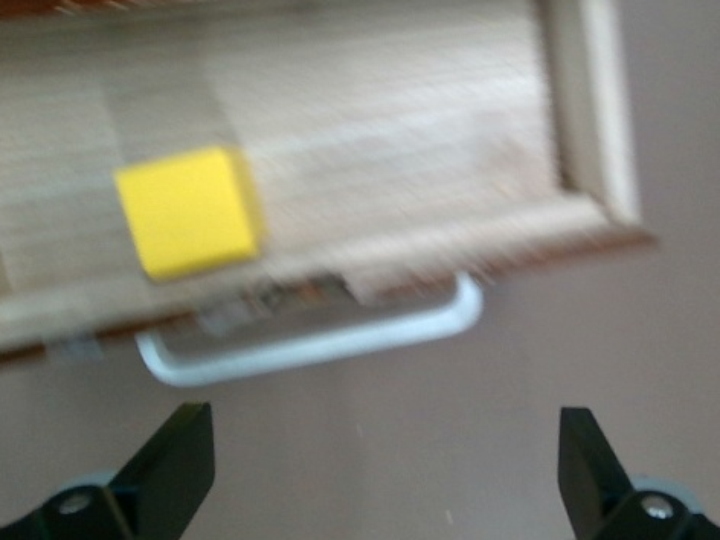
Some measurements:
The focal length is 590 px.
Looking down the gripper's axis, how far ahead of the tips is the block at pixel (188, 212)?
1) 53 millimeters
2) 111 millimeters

2

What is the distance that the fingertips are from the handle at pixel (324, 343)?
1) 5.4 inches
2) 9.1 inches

1

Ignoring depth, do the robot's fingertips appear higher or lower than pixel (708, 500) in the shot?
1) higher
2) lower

1

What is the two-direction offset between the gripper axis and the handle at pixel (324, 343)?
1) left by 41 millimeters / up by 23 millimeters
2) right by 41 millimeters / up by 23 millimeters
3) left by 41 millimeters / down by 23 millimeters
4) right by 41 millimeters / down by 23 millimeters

3

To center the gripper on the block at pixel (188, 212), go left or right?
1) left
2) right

1

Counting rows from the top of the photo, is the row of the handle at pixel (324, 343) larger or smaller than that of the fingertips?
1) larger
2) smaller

2

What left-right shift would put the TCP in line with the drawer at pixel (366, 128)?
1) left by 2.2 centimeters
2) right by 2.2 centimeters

1

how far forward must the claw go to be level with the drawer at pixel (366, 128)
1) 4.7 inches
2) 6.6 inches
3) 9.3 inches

2

